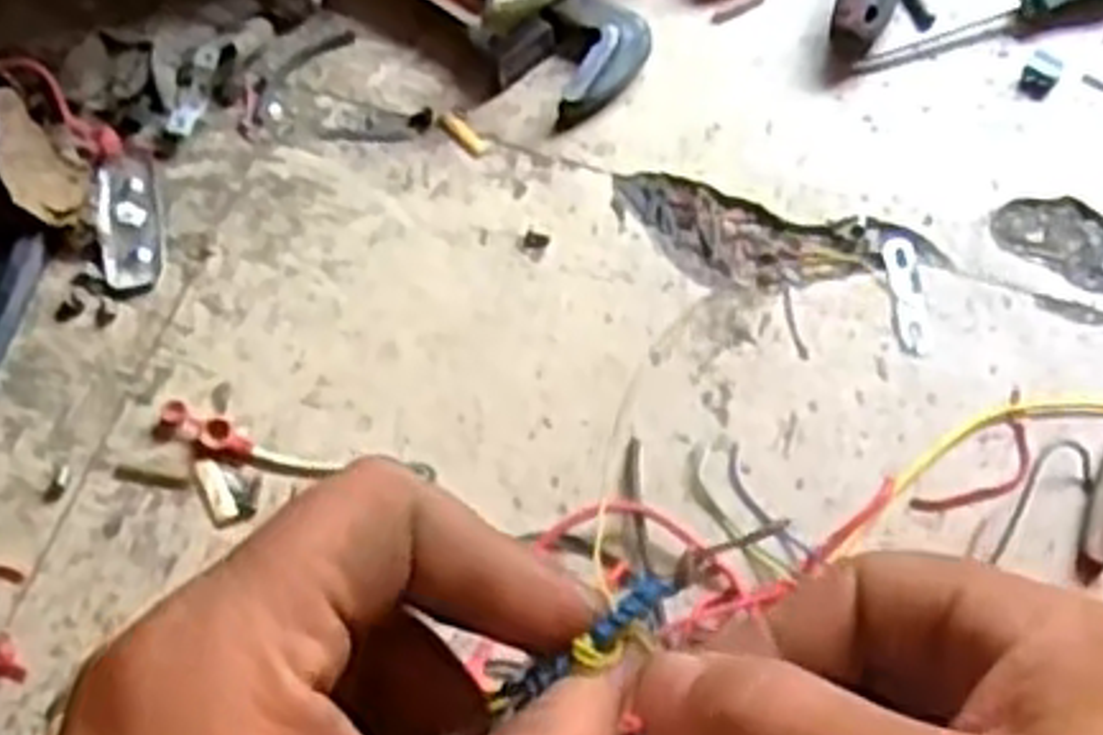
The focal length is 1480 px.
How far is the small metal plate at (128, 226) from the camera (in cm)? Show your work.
Endpoints: (120, 156), (135, 295)
True size ≈ 7.5 cm
Size in pixels = sqrt((135 - 120)^2 + (295 - 156)^2) = 140 px
Depth = focal length * true size / size in pixels = 1480 * 7.5 / 140 = 79.3 cm
